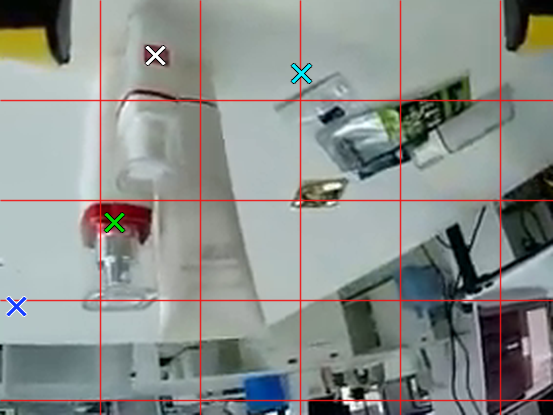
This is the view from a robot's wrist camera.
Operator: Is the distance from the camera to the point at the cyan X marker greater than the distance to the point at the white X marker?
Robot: Yep.
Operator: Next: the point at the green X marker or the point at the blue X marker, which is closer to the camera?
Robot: The point at the green X marker.
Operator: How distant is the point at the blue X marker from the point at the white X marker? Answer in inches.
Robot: 26.0 in.
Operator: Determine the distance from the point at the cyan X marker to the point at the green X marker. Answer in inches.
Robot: 7.4 in.
